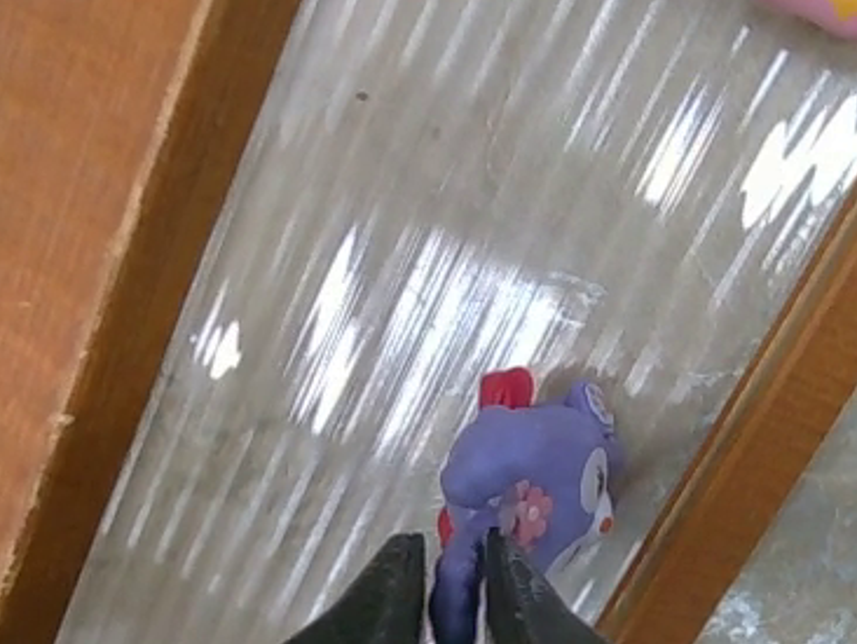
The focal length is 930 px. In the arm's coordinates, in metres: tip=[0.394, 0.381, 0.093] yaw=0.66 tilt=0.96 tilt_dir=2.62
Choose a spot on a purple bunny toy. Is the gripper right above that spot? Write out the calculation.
Purple bunny toy: pixel (525, 474)
Going straight down, the gripper lands at: (450, 558)
Offset right in the picture ≈ 0.006 m
Offset up in the picture ≈ 0.013 m
Picture right, in the arm's axes = (cos(yaw), sin(yaw)) = (cos(0.66), sin(0.66)) = (0.790, 0.613)
Picture up, in the arm's axes = (-sin(yaw), cos(yaw)) = (-0.613, 0.790)
Move = offset right × picture right + offset up × picture up = 0.006 × (0.790, 0.613) + 0.013 × (-0.613, 0.790) = (-0.003, 0.014) m
Goal = tip + move = (0.394, 0.381) + (-0.003, 0.014) = (0.391, 0.395) m
Distance to move = √((-0.003)² + 0.014²) = 0.014 m
Lined up (within 0.02 m)? 0.014 < 0.02, so yes
